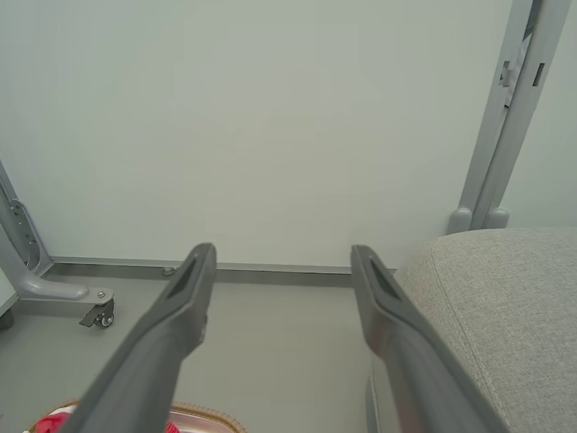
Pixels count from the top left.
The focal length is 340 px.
Input: Could you tell me how far apart the basket at column 222, row 431 and pixel column 122, row 53 really are?
Options: 0.300 m | 0.076 m | 0.151 m | 0.597 m
Output: 0.597 m
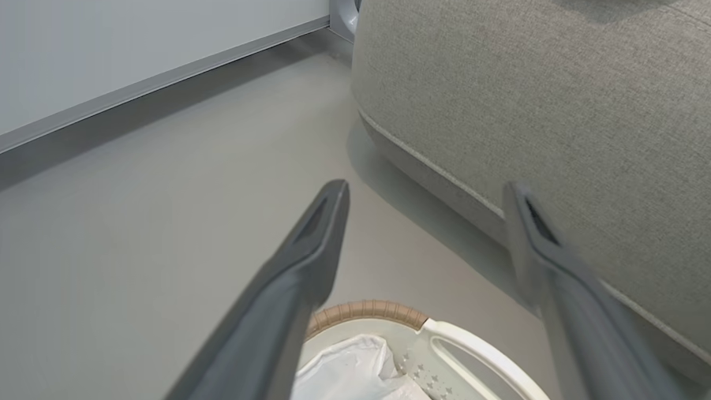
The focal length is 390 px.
Input: Could you tell me how far apart the baseboard at column 106, row 99 and the seat at column 659, row 136 really are?
Options: 0.553 m | 1.155 m
Output: 0.553 m
